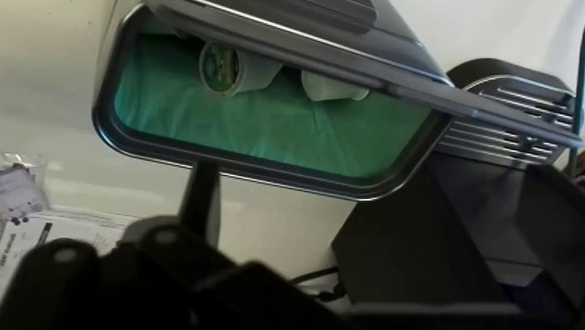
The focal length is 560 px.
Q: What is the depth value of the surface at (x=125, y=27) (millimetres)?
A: About 302 mm.
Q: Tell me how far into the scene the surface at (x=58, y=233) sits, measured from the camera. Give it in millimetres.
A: Its depth is about 682 mm.
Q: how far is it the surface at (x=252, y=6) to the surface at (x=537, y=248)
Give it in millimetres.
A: 227 mm or so.
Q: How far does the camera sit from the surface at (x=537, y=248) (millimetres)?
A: Around 156 mm.
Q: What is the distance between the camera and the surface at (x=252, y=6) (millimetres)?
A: Around 328 mm.
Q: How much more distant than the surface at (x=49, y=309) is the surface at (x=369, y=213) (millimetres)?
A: About 641 mm.
